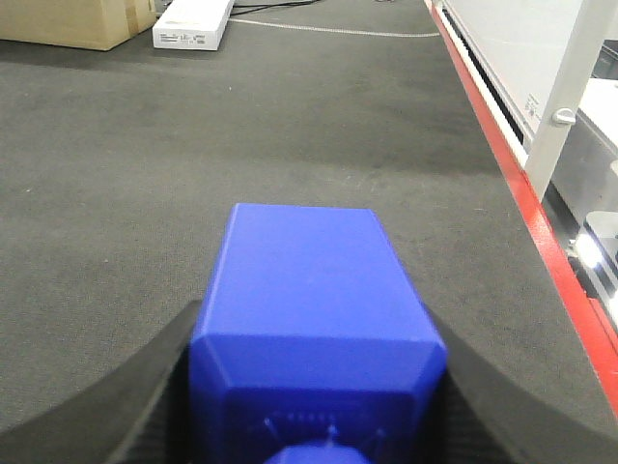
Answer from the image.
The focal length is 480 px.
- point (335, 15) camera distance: 143.3 centimeters
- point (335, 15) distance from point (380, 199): 99.2 centimeters
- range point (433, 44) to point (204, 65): 58.9 centimeters
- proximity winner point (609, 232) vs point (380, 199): Point (380, 199)
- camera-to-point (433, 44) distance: 122.5 centimeters
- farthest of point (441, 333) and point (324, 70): Point (324, 70)
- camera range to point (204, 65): 101.8 centimeters
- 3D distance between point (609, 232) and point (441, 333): 148.2 centimeters
